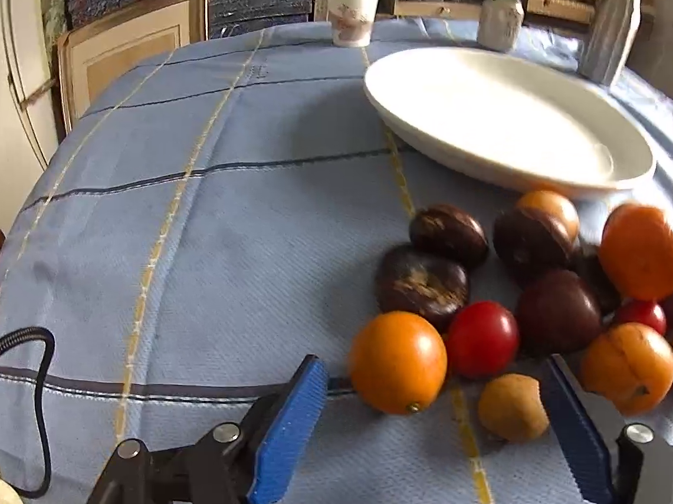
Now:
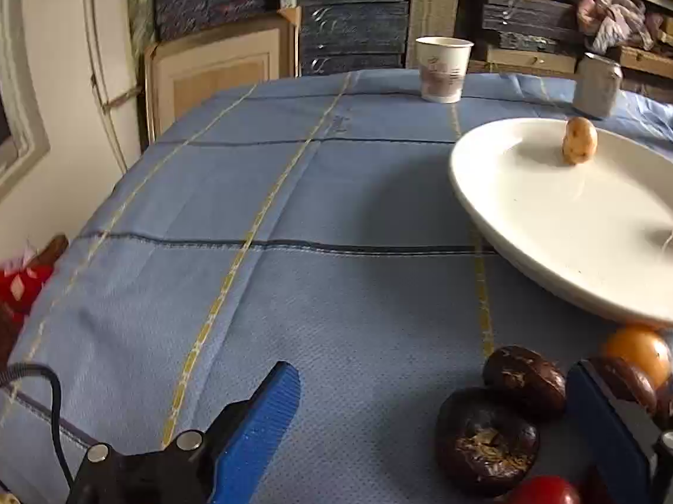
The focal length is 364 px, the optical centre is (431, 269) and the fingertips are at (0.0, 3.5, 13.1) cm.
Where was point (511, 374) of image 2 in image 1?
[430, 220]
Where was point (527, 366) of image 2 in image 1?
[444, 213]
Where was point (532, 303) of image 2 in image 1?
[447, 185]
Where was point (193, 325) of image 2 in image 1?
[145, 246]
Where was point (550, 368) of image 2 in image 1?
[465, 214]
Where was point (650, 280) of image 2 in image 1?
[553, 157]
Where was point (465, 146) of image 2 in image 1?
[376, 68]
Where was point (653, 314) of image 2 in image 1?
[558, 178]
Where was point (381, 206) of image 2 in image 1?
[305, 128]
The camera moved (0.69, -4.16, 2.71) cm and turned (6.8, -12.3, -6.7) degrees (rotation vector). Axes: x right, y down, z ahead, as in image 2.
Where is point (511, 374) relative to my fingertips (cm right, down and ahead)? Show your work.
In image 1: (430, 220)
Lens distortion: small
With the camera's turn undone = (430, 220) rotated by (-6.8, 12.3, 6.7) degrees = (512, 268)
Shift in y = 268 − 374 = -106 px
Pixels from centre = 268 − 269 = -1 px
Depth = (focal length × move down − pixels from centre × move ahead) / shift = (364 × (-4.16) − (-1) × 2.71) / (-106) = (-1514.24 − (-2.71)) / (-106) = -1511.53 / (-106) = 14.3 cm
Right of the camera ≈ 3.2 cm
Down from the camera ≈ 4.3 cm
Offset = (right, down, depth) − fingertips = (3.2, 4.3, 14.3) − (0.0, 3.5, 13.1) = (3.2, 0.8, 1.2) cm
Between the fingers? maybe
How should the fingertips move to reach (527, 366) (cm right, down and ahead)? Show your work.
In image 1: (444, 213)
Lens distortion: small
With the camera's turn undone = (444, 213) rotated by (-6.8, 12.3, 6.7) degrees = (528, 262)
Shift in y = 262 − 366 = -104 px
Pixels from centre = 262 − 269 = -7 px
Depth = (focal length × move down − pixels from centre × move ahead) / shift = (364 × (-4.16) − (-7) × 2.71) / (-104) = (-1514.24 − (-18.97)) / (-104) = -1495.27 / (-104) = 14.4 cm
Right of the camera ≈ 4.0 cm
Down from the camera ≈ 4.0 cm
Offset = (right, down, depth) − fingertips = (4.0, 4.0, 14.4) − (0.0, 3.5, 13.1) = (4.0, 0.5, 1.3) cm
Between the fingers? maybe
